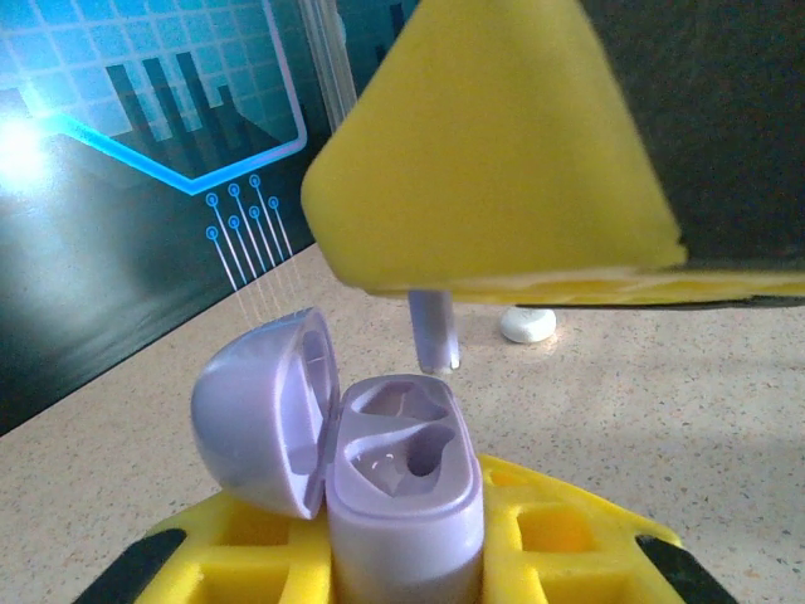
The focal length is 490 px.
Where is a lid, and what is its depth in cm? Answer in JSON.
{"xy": [264, 405], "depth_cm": 6.1}
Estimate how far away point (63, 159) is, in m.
0.498
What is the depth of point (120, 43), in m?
0.528
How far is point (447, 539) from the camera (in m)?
0.059
